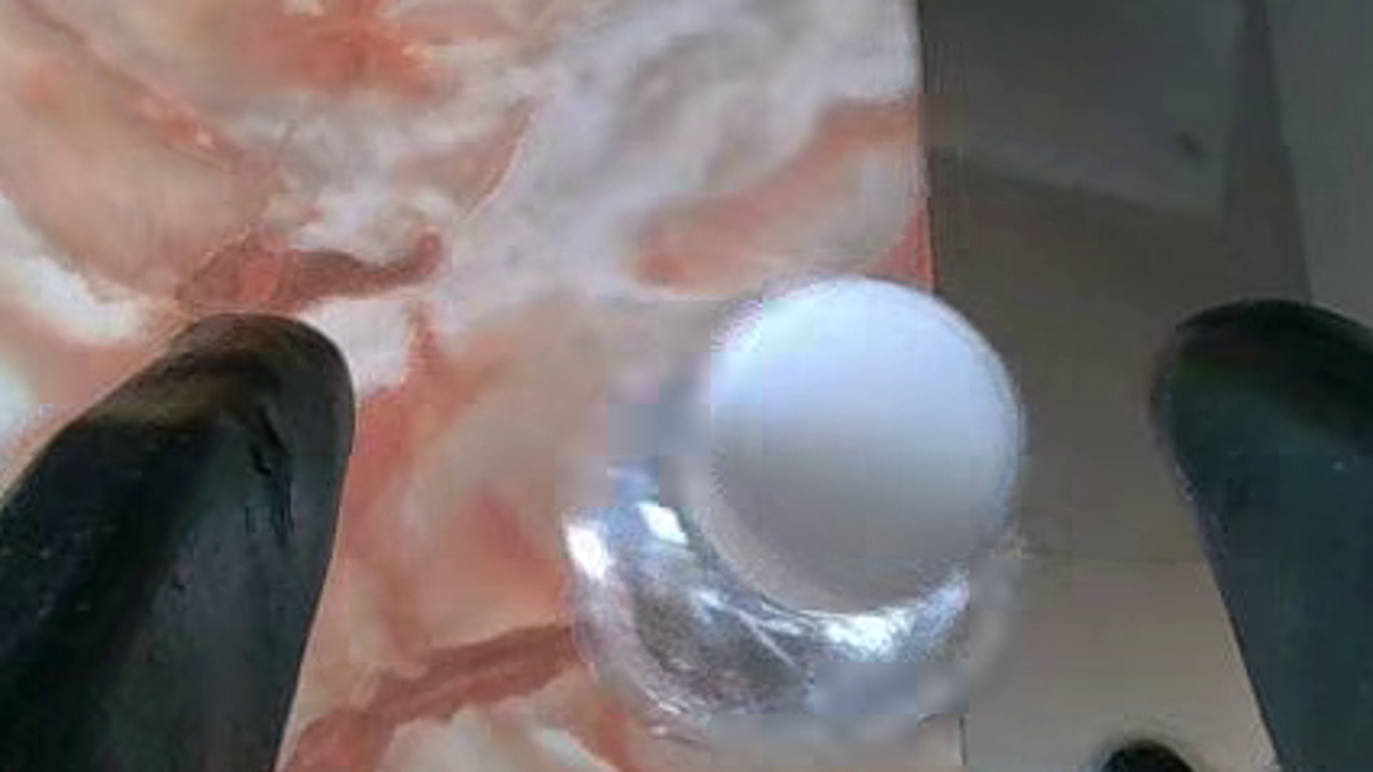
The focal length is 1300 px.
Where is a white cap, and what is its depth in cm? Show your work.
Position in the image: (857, 460)
Edge pixels: (842, 607), (874, 283)
Size in the image = √((874 − 842)² + (607 − 283)²) = 326 px
Real size ≈ 2.9 cm
Depth = focal length × real size / size in the image = 1300 × 2.9 / 326 = 11.6 cm
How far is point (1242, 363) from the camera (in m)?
0.093
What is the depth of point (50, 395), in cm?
24.7
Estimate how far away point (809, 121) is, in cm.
27.3
